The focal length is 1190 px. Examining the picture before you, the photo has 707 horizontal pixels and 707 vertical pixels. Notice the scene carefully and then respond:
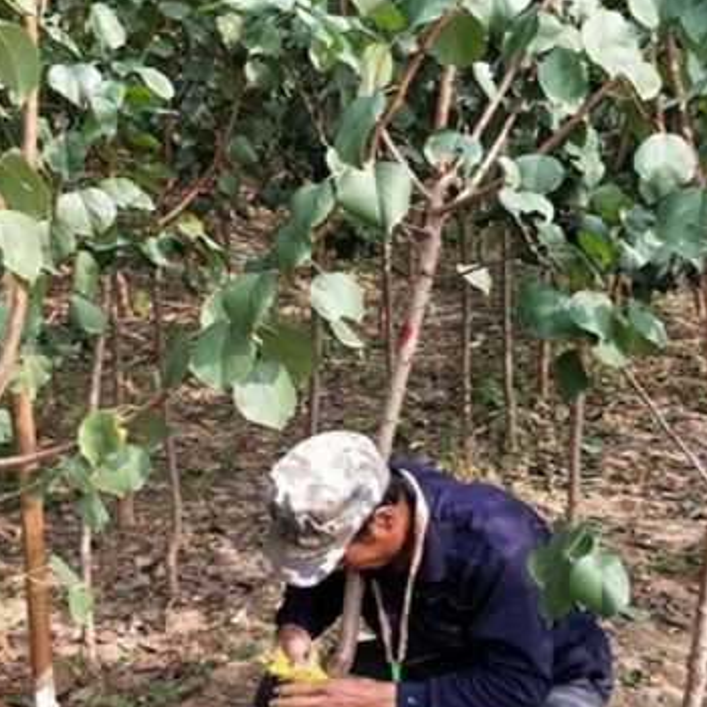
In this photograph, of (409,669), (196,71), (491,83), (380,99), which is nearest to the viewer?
(380,99)

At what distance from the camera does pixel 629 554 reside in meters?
4.07

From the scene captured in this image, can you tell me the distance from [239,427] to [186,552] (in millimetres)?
1207

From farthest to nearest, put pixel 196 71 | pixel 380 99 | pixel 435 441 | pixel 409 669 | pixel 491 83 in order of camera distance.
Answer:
pixel 435 441, pixel 196 71, pixel 409 669, pixel 491 83, pixel 380 99

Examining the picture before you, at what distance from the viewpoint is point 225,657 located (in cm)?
358

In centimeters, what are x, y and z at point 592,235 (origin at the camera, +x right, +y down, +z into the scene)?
(35, -17, 169)

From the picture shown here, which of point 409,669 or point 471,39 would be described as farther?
point 409,669

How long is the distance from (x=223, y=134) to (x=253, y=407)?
1.92 meters

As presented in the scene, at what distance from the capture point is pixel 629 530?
4274 mm

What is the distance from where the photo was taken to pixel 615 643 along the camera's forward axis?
3.48m

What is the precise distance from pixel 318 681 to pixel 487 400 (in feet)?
10.5

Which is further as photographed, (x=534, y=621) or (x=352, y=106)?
(x=534, y=621)

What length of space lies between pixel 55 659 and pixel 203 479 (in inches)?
56.0

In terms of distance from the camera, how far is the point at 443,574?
230 cm

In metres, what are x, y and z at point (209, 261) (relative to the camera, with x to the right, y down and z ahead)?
(-0.27, -0.17, 2.25)

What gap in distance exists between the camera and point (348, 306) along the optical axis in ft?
4.76

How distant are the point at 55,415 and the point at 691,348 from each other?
3.09m

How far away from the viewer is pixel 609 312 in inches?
62.7

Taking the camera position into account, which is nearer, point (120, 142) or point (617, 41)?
point (617, 41)

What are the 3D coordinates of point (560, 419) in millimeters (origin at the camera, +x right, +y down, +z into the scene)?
(940, 298, 5355)

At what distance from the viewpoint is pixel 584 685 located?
250 cm

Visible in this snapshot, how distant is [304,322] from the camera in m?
6.44

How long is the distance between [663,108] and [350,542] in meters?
0.94
